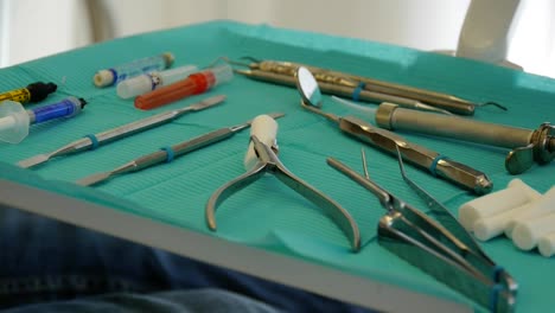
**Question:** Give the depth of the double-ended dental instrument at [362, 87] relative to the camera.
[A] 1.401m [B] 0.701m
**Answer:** [B]

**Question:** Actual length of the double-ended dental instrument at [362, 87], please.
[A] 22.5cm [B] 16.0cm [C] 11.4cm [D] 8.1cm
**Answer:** [B]

